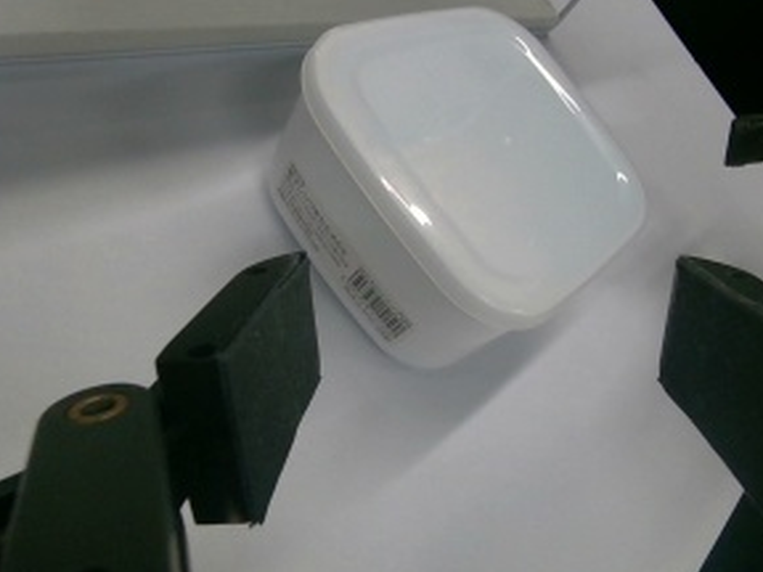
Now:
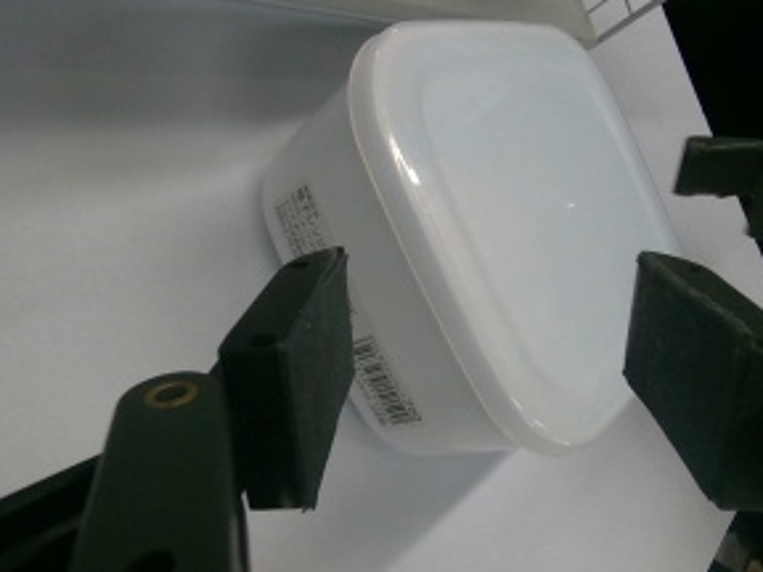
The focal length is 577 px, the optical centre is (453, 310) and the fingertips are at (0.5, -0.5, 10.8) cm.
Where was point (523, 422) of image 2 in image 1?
[503, 314]
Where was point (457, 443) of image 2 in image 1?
[460, 341]
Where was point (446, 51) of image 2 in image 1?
[375, 43]
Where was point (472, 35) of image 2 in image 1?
[397, 28]
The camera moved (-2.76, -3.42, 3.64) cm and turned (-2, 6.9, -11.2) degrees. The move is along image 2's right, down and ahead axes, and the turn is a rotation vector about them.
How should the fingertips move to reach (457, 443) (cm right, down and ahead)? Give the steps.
Same point in image 1: (460, 341)
Lens distortion: small
Corrected for the turn = (460, 341) rotated by (2, -6.9, 11.2) degrees = (387, 315)
Disparity in y = 315 − 443 = -128 px
Pixels from centre = 315 − 310 = 5 px
Depth = (focal length × move down − pixels from centre × move ahead) / disparity = (577 × (-3.42) − 5 × 3.64) / (-128) = (-1973.34 − 18.2) / (-128) = -1991.54 / (-128) = 15.6 cm
Right of the camera = (x − centre x) × depth / focal length = (457 − 453) × 15.6 / 577 = 0.1 cm
Down from the camera = (y − centre y) × depth / focal length = (443 − 310) × 15.6 / 577 = 3.6 cm
Offset = (right, down, depth) − fingertips = (0.1, 3.6, 15.6) − (0.5, -0.5, 10.8) = (-0.4, 4.1, 4.8) cm
Between the fingers? no
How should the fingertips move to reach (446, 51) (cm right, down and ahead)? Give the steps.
Same point in image 1: (375, 43)
Lens distortion: small
Corrected for the turn = (375, 43) rotated by (2, -6.9, 11.2) degrees = (359, -4)
Disparity in x = 359 − 446 = -87 px
Pixels from centre = 359 − 453 = -94 px
Depth = (focal length × move right − pixels from centre × move ahead) / disparity = (577 × (-2.76) − (-94) × 3.64) / (-87) = (-1592.52 − (-342.16)) / (-87) = -1250.36 / (-87) = 14.4 cm
Right of the camera = (x − centre x) × depth / focal length = (446 − 453) × 14.4 / 577 = -0.2 cm
Down from the camera = (y − centre y) × depth / focal length = (51 − 310) × 14.4 / 577 = -6.5 cm
Offset = (right, down, depth) − fingertips = (-0.2, -6.5, 14.4) − (0.5, -0.5, 10.8) = (-0.7, -6.0, 3.6) cm
Between the fingers? no
